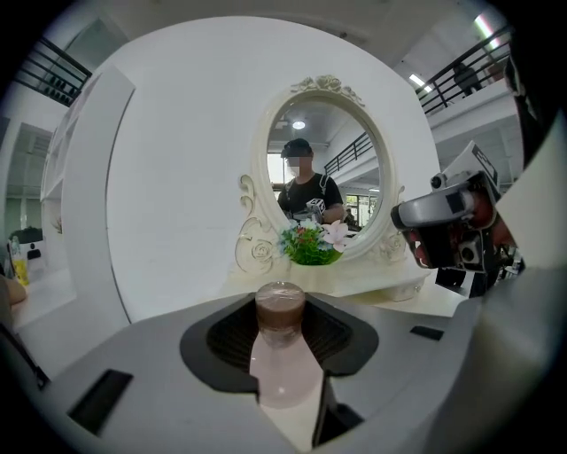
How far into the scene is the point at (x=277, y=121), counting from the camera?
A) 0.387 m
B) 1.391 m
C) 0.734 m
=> A
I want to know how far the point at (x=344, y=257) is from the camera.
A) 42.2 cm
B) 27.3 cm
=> A
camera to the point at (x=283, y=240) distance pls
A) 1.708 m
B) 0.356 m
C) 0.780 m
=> B
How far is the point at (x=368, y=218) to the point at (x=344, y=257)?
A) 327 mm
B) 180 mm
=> B
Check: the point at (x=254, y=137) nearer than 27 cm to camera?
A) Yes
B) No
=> B
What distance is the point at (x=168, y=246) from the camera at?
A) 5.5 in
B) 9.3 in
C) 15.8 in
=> C
